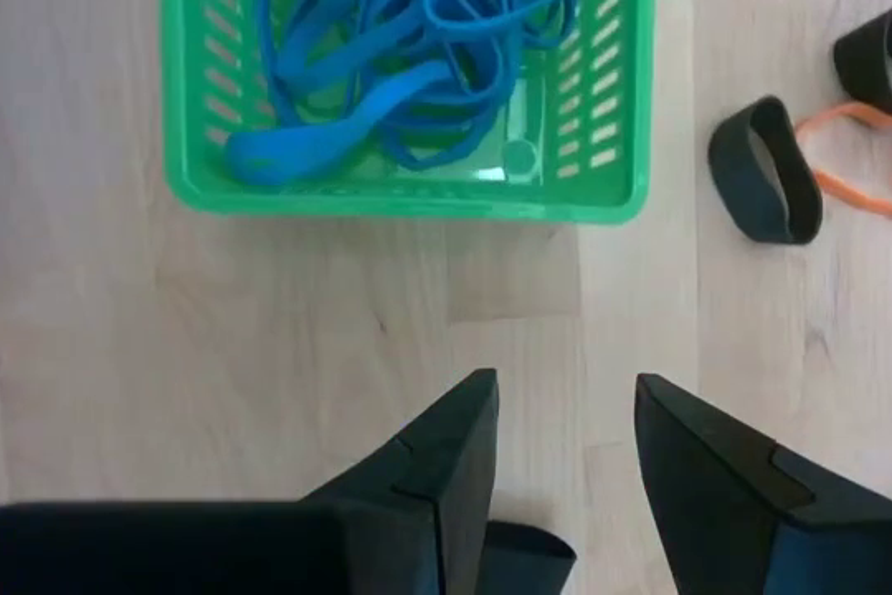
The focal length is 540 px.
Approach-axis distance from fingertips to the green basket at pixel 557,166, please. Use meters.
The green basket at pixel 557,166: 0.090m.

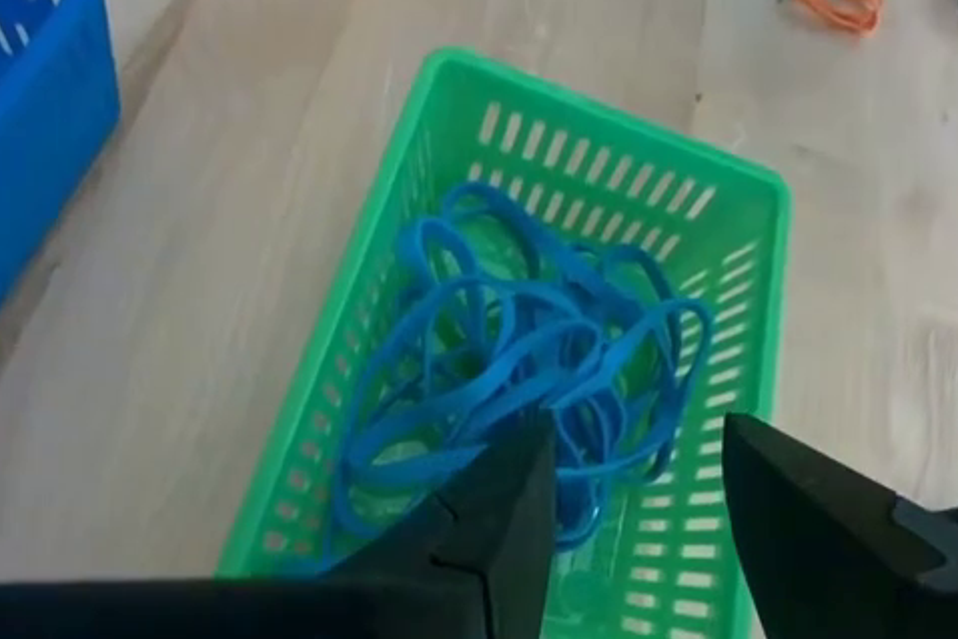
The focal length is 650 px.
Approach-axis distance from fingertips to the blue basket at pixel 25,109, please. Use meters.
The blue basket at pixel 25,109: 0.056m.

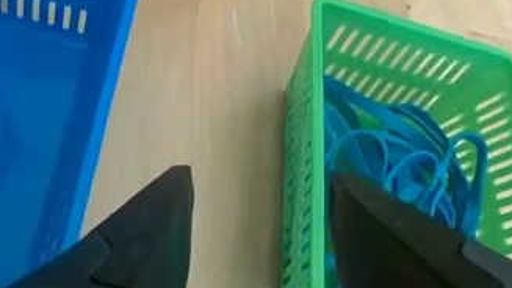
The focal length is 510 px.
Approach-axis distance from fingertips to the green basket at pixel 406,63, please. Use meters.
The green basket at pixel 406,63: 0.149m.

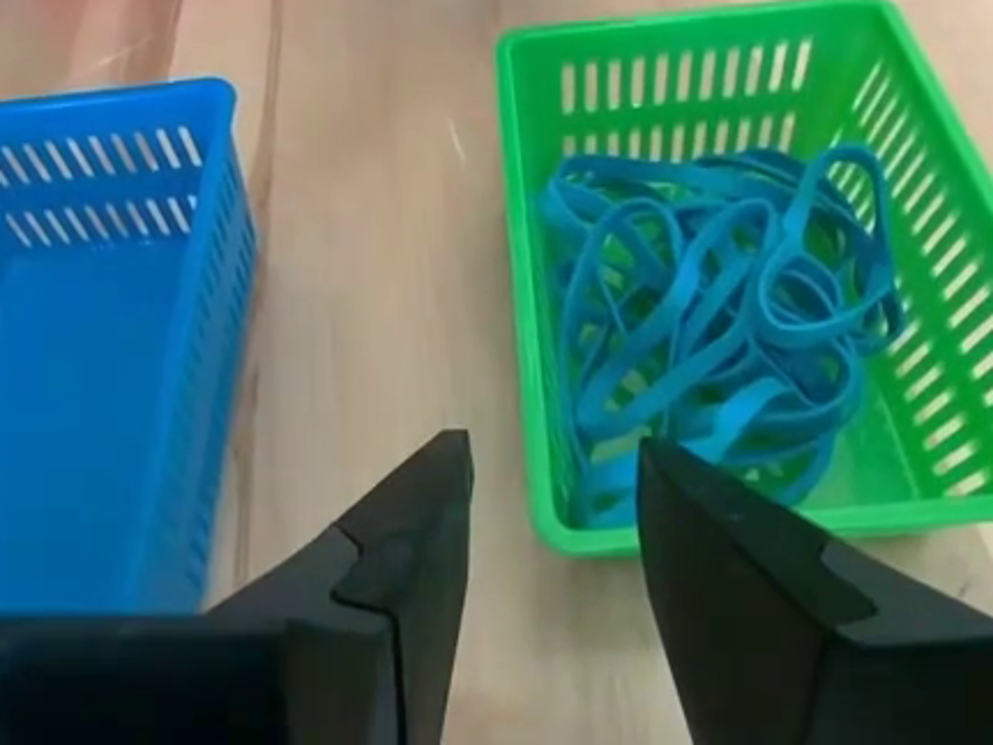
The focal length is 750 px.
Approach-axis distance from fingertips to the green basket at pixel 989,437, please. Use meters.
The green basket at pixel 989,437: 0.053m.

